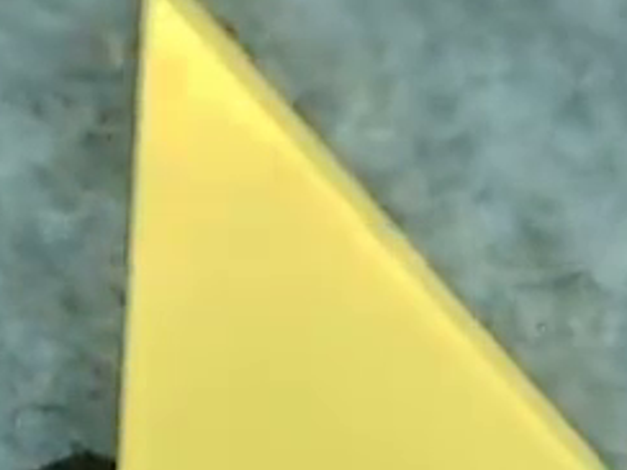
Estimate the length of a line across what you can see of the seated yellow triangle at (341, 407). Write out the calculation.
Actual span ≈ 3.8 cm
Opposite edges: (124, 396), (560, 419)
Apparent span = √((560 − 124)² + (419 − 396)²) = 437 px
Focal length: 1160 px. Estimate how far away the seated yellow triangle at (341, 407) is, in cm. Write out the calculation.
Distance = focal length × actual span / apparent span = 1160 × 3.8 / 437 = 10.1 cm
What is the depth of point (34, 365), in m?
0.106
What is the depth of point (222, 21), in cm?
8.9
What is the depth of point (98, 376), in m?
0.107
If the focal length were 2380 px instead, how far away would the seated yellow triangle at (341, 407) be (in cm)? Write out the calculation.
Distance = focal length × actual span / apparent span = 2380 × 3.8 / 437 = 20.7 cm
